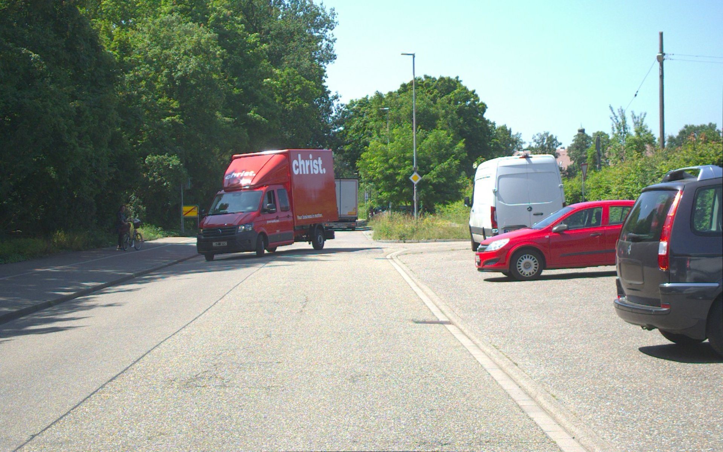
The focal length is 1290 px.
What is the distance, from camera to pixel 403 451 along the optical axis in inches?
320

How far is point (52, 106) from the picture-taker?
39.7 metres

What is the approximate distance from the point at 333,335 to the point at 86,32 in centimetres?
3373

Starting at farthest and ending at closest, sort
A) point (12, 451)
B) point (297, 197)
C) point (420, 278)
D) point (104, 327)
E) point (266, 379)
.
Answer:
point (297, 197), point (420, 278), point (104, 327), point (266, 379), point (12, 451)

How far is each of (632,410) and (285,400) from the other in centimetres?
270

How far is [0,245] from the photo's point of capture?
3522 centimetres

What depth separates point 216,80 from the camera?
76278 millimetres

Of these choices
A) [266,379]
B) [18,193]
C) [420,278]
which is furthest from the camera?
[18,193]

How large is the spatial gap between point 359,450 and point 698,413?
8.92 feet

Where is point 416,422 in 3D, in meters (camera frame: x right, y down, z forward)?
(0.41, 1.43, 9.25)

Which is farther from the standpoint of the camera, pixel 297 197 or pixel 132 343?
pixel 297 197

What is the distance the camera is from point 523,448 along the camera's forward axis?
27.2ft

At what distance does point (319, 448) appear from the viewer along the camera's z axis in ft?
27.2

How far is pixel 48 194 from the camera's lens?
43735mm

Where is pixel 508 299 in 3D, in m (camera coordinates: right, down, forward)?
(2.36, 1.24, 20.48)

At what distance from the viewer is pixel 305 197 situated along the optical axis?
42235mm

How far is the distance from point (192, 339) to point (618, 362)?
5.16 metres

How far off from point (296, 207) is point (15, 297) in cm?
1952

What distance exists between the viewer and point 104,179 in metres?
47.2

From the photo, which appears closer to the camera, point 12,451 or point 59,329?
point 12,451

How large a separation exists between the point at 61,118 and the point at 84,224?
36.7 feet

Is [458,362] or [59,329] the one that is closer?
[458,362]

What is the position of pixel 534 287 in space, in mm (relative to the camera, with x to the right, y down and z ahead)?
(3067, 1154, 22572)
